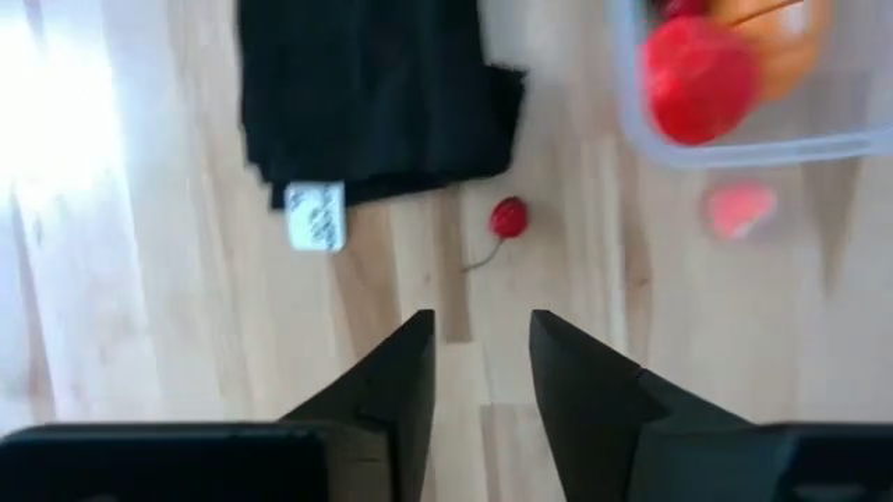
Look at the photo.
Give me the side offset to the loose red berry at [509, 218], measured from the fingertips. 2 cm right
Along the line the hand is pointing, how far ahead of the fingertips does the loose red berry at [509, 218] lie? about 14 cm
